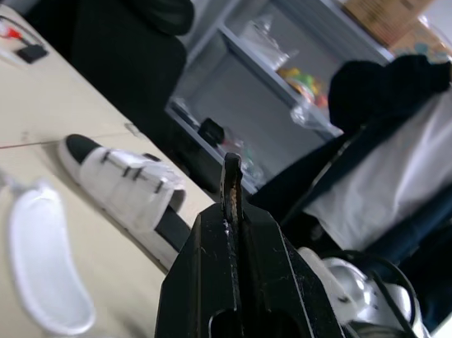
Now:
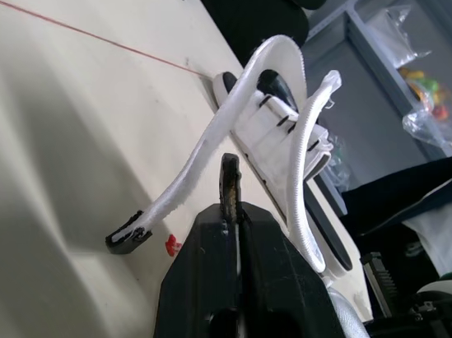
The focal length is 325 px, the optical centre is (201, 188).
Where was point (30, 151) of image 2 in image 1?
out of view
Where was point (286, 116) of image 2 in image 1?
[128, 166]
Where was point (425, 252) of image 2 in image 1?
[326, 233]
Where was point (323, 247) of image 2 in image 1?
hidden
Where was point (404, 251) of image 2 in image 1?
[310, 235]
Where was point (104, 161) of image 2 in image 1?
out of view
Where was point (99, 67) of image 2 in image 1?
out of view
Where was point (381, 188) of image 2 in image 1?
[279, 184]
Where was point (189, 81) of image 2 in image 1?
[26, 156]
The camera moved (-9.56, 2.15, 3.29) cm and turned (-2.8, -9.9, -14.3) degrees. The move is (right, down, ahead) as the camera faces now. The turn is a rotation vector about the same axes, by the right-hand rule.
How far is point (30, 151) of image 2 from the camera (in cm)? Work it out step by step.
In image 1: out of view, so can't triangulate
Depth by eye ≈ 11.8 cm
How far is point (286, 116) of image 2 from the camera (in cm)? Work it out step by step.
In image 1: (128, 166)
Lens distortion: small
Corrected for the turn = (128, 166) rotated by (2.8, 9.9, 14.3) degrees = (194, 141)
Shift in x = 194 − 286 = -92 px
Pixels from centre = 194 − 201 = -7 px
Depth = (focal length × move right − pixels from centre × move ahead) / shift = (325 × (-9.56) − (-7) × 3.29) / (-92) = (-3107 − (-23.03)) / (-92) = -3083.97 / (-92) = 33.5 cm
